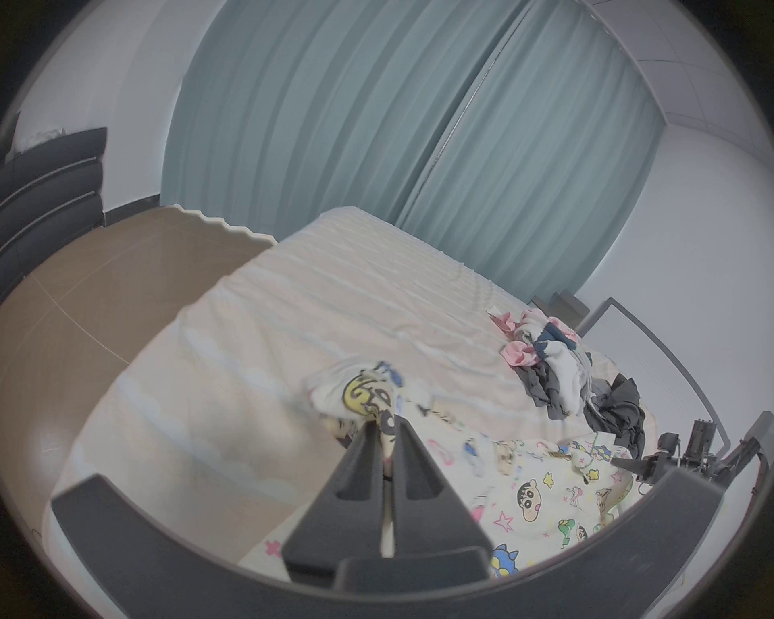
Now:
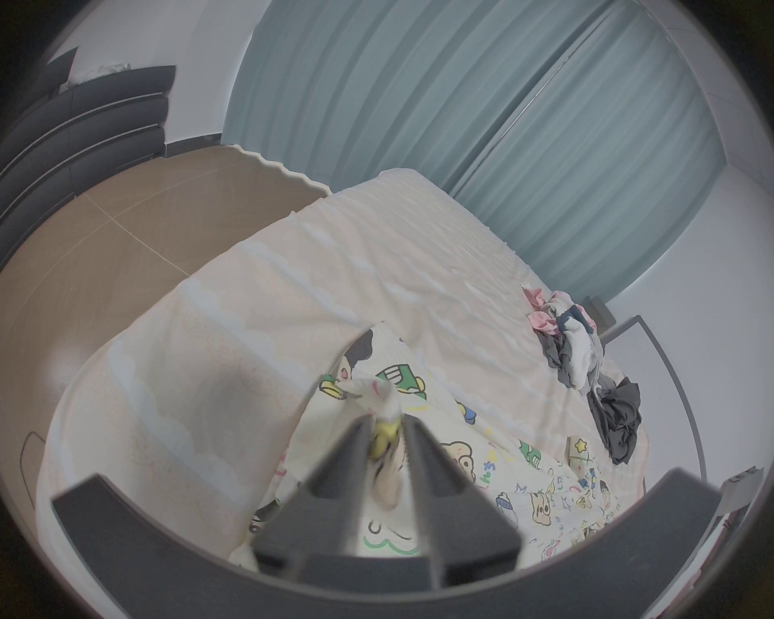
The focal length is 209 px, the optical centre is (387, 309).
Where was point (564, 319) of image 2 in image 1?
[543, 345]
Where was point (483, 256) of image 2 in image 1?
[439, 291]
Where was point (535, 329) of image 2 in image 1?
[512, 366]
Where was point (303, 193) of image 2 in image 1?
[246, 248]
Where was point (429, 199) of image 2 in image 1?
[371, 238]
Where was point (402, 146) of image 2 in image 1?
[341, 183]
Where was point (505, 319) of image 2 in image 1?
[474, 374]
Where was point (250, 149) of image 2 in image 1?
[190, 207]
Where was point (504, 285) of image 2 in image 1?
[468, 323]
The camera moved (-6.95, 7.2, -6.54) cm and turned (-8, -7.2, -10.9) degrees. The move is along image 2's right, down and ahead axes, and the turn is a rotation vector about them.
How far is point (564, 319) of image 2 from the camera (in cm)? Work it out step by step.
Same point in image 1: (543, 345)
Lens distortion: too large to triangulate
Depth ≈ 43.2 cm
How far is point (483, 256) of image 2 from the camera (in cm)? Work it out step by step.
Same point in image 1: (439, 291)
Lens distortion: too large to triangulate
Depth ≈ 57.7 cm
